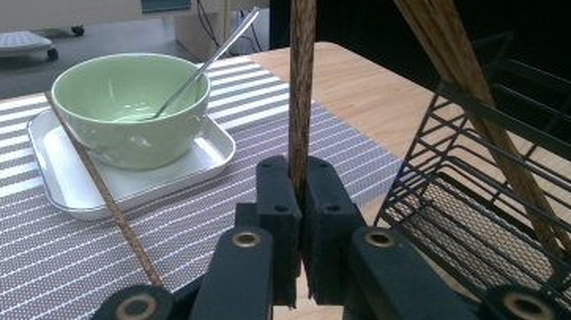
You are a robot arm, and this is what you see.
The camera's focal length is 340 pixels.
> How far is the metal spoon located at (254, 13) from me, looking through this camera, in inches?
11.8 inches
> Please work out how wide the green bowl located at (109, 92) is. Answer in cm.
10.0 centimeters
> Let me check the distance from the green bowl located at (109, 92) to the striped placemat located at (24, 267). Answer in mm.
163 millimeters
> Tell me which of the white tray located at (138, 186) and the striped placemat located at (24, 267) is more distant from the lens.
the white tray
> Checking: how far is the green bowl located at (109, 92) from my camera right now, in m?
0.311 meters
